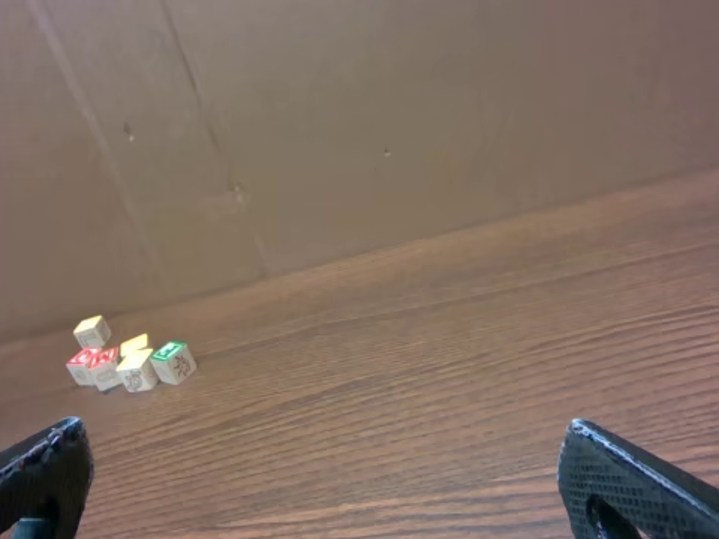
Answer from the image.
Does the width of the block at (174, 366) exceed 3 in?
no
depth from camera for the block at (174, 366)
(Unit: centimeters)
48.2 cm
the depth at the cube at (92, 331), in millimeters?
606 mm
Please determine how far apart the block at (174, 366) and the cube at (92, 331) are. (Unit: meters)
0.189 m
